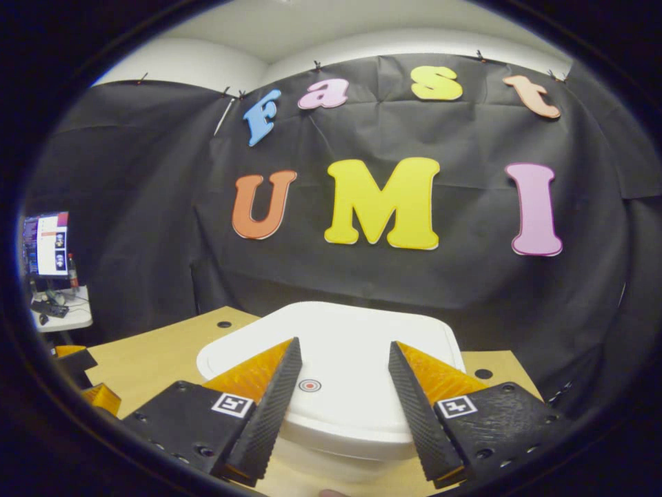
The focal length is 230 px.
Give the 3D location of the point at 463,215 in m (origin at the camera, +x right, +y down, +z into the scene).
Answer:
(0.351, -0.106, 0.504)

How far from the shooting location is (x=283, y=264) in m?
0.755

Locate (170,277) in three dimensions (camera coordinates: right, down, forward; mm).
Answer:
(-799, 148, 862)

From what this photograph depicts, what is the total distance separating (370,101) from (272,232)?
0.668 metres

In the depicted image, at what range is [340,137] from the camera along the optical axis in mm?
669

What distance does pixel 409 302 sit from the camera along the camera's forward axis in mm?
574

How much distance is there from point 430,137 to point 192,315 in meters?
1.371

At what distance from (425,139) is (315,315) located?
0.640 meters

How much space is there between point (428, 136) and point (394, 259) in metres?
0.448

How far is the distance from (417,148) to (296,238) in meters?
0.511

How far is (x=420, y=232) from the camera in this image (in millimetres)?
561

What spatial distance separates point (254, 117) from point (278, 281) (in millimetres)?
915

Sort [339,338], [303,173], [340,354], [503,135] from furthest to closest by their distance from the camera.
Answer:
[303,173] → [503,135] → [339,338] → [340,354]

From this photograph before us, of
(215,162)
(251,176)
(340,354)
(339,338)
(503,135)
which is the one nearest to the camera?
(340,354)

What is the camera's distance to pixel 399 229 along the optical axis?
1.933ft

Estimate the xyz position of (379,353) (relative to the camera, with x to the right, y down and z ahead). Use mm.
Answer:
(37, 92, 149)

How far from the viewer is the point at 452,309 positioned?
515 millimetres

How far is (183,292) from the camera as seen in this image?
0.918m

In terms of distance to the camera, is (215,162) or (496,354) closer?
(496,354)

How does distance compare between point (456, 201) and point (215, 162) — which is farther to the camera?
point (215, 162)

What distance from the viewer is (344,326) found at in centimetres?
19.7

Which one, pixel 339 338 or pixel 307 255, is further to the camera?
pixel 307 255

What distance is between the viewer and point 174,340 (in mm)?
511
